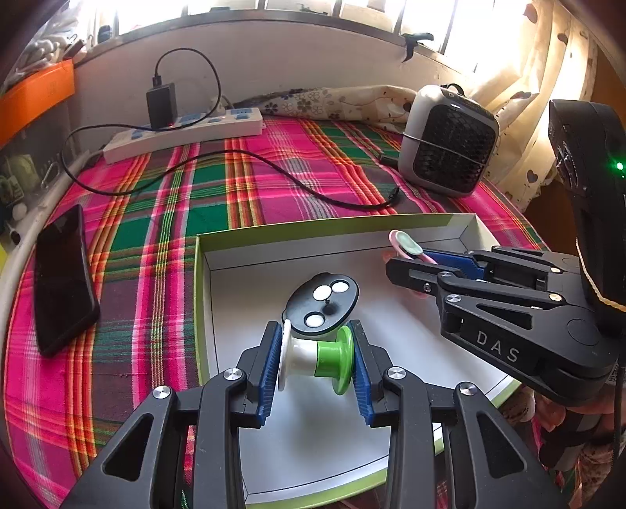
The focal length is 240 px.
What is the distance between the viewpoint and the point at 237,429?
2.62 inches

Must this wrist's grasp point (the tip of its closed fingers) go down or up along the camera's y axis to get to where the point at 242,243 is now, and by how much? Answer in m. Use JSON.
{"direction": "up", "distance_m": 0.049}

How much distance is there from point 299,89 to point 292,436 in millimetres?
492

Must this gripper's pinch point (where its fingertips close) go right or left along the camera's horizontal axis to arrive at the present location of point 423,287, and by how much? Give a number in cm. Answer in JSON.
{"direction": "right", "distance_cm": 6.5}

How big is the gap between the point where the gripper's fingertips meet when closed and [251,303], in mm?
43

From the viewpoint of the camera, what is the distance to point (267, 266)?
166mm

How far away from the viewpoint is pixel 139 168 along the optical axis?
0.779 ft

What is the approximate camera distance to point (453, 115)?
0.19 metres

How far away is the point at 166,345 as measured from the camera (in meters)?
0.12

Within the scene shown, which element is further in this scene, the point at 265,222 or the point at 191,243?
the point at 265,222

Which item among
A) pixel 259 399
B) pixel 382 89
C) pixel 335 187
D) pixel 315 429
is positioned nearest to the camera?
pixel 259 399

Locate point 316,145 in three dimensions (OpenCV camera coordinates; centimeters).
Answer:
(0.6, -16.9, 30.8)

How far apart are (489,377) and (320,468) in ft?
0.45

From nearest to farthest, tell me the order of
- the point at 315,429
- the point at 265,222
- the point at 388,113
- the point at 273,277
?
the point at 315,429 → the point at 273,277 → the point at 265,222 → the point at 388,113

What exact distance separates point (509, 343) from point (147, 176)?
0.34 metres

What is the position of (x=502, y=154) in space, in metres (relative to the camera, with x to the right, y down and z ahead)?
(0.579, -0.343, 0.506)

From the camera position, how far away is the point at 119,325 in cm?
12.1

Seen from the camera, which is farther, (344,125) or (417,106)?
(344,125)

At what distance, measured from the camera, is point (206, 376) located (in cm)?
9.3

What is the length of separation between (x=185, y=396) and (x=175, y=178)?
236 millimetres

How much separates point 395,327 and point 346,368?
0.07m

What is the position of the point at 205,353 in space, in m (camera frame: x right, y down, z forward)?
(-0.051, 0.041, 0.102)

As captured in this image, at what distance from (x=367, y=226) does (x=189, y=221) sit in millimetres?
145

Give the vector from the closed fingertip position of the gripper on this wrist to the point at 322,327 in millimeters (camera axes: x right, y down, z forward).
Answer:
(5, -3, -9)

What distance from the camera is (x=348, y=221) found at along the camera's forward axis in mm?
159

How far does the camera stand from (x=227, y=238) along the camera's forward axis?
0.14 meters

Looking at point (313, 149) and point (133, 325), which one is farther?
point (313, 149)
